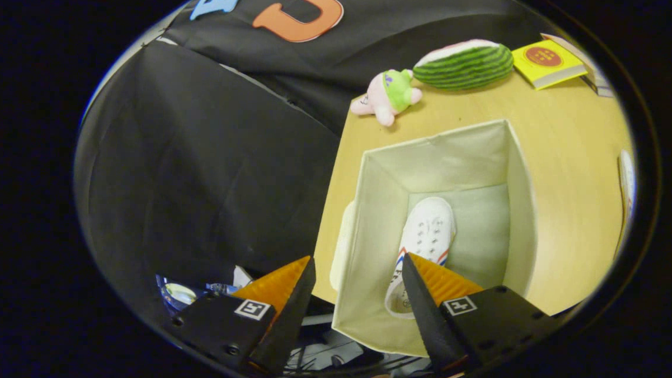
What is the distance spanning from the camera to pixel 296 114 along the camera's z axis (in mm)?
886

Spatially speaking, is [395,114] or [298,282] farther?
[395,114]

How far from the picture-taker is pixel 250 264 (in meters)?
0.825

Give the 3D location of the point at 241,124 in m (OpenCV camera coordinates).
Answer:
(-0.436, -0.330, 0.753)

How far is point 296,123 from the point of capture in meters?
0.893

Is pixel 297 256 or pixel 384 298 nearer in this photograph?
pixel 384 298

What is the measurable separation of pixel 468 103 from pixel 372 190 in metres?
0.369

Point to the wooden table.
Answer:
[568,139]

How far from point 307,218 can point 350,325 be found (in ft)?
2.707

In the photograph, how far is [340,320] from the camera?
18.1 cm

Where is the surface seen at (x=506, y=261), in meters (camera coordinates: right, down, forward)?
(0.246, 0.126, 0.179)

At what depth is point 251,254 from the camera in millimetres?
834

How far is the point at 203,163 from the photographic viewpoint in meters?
0.682

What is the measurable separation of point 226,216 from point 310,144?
57.6 cm

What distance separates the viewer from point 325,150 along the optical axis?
3.299 feet

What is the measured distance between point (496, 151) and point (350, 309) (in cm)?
29.2

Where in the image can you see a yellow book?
[548, 63]

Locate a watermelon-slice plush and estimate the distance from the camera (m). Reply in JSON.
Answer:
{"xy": [465, 64], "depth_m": 0.262}

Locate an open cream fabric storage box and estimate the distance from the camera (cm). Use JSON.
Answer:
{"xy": [380, 180], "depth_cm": 27.5}

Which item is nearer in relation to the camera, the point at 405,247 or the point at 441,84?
the point at 405,247

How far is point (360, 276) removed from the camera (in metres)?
0.220
